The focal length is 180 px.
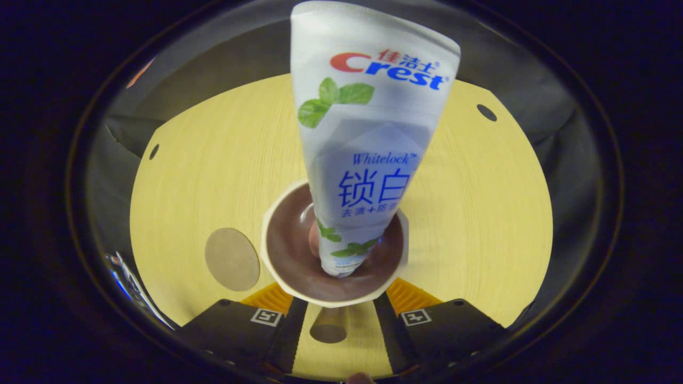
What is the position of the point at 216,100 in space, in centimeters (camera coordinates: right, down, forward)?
(-26.7, -26.6, 23.6)

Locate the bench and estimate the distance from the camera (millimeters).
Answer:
(469,213), 174 millimeters

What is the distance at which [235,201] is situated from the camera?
0.608 ft

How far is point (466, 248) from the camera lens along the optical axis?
16.5cm

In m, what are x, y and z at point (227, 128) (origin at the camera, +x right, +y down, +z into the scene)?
(-0.181, -0.146, 0.213)

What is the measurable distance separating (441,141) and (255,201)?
0.830 ft

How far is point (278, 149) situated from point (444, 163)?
0.691 feet

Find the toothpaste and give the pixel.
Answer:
(368,138)

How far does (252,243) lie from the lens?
0.174m

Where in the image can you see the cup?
[299, 277]

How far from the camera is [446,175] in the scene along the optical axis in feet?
0.607

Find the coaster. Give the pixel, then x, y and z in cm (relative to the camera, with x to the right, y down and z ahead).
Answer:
[232,259], at (-12.5, 6.7, 17.0)

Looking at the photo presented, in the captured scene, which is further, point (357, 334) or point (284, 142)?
point (284, 142)

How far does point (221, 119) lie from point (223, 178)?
0.146 metres

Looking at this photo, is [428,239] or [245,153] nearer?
[428,239]

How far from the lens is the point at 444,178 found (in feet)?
0.604

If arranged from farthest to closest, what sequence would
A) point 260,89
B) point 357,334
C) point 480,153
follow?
point 260,89 → point 480,153 → point 357,334

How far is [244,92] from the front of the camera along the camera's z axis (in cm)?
23.4

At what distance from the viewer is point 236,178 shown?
19.2 cm

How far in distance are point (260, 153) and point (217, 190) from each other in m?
0.080

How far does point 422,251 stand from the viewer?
0.550 ft
